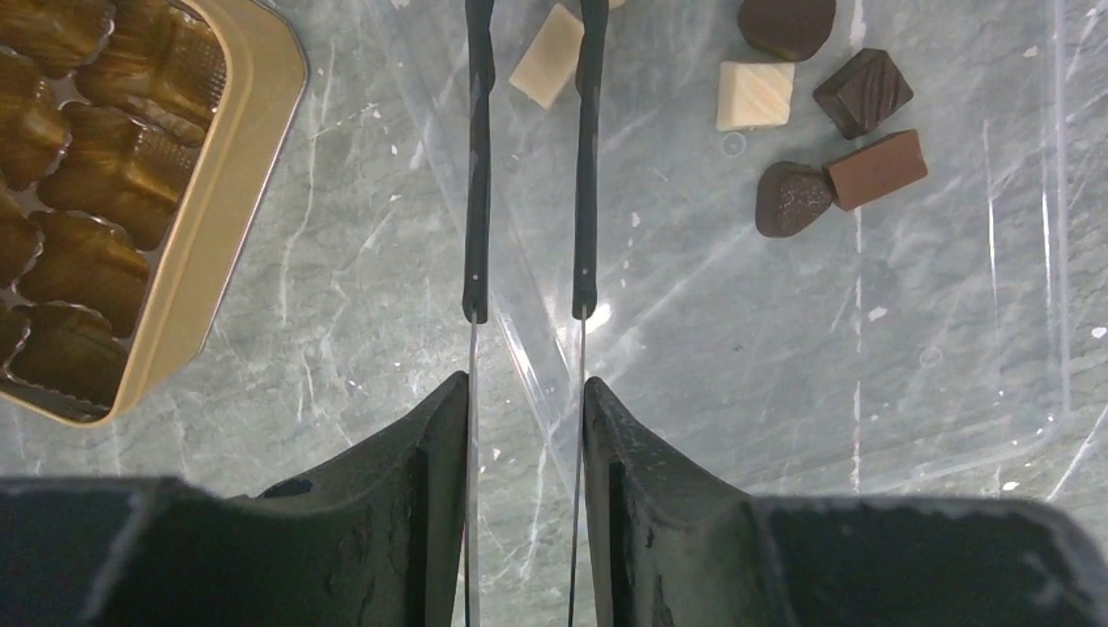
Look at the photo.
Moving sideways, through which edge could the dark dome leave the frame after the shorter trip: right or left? right
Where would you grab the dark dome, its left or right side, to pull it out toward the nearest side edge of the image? right
